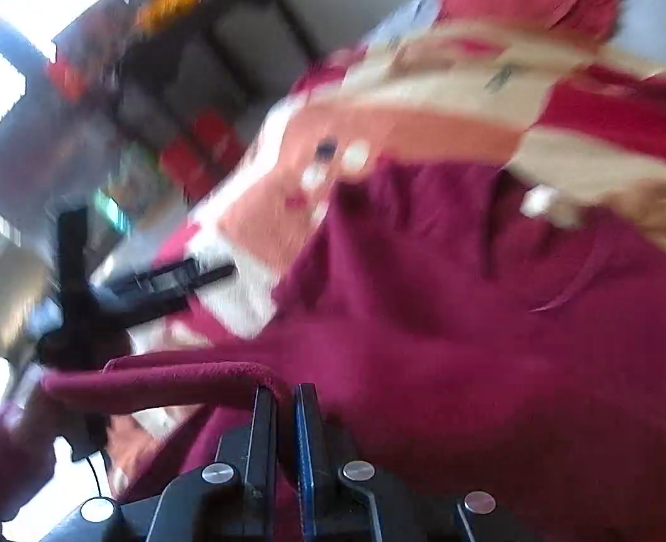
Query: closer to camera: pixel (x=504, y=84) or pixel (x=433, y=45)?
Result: pixel (x=504, y=84)
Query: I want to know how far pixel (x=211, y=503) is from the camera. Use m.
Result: 0.064 metres
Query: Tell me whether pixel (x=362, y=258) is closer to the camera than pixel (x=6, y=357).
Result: yes
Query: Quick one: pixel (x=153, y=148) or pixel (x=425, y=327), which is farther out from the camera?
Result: pixel (x=153, y=148)
